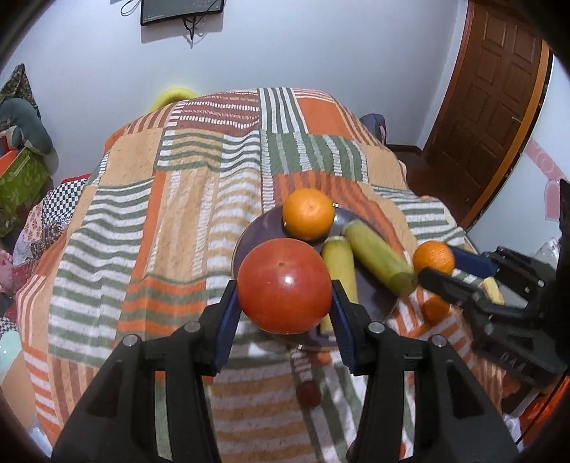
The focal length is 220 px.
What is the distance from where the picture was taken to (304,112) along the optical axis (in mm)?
479

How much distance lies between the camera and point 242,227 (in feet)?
0.893

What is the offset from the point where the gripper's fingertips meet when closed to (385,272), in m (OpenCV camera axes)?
(0.103, 0.010, 0.077)

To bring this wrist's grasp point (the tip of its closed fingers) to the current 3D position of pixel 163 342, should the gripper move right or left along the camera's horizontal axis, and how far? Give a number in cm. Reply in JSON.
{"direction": "left", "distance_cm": 4.8}

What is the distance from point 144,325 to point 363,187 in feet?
1.312

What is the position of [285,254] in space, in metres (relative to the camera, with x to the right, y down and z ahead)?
(0.000, 0.011, 0.099)

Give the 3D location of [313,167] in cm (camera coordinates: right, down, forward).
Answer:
(4.6, -10.5, 35.8)

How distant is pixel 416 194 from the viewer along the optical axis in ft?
4.736

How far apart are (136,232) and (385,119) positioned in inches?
71.83

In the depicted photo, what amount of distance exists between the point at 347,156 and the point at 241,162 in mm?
204

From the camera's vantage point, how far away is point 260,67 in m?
0.941

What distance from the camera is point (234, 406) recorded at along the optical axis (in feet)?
0.472

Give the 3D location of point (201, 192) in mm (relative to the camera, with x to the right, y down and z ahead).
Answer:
(-125, -55, 304)

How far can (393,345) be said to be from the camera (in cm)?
6.4

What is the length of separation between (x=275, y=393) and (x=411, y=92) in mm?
2010

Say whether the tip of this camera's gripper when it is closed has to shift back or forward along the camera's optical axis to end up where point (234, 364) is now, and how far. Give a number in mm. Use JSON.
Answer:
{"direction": "forward", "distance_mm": 40}

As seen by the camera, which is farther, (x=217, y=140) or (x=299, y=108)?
(x=299, y=108)

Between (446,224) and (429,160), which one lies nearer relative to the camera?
(446,224)

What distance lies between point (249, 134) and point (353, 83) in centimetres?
121.9

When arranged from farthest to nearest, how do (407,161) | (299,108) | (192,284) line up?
(407,161), (299,108), (192,284)

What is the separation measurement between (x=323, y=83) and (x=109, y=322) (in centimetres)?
145.1

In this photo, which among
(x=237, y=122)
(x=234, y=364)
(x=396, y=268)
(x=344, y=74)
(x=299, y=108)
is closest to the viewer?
(x=234, y=364)

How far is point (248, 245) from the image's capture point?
0.251 metres

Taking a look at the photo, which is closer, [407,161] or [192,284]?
[192,284]

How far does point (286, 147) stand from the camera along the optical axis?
1.282 feet

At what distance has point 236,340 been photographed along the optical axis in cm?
18.7

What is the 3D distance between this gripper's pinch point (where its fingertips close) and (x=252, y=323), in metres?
0.098
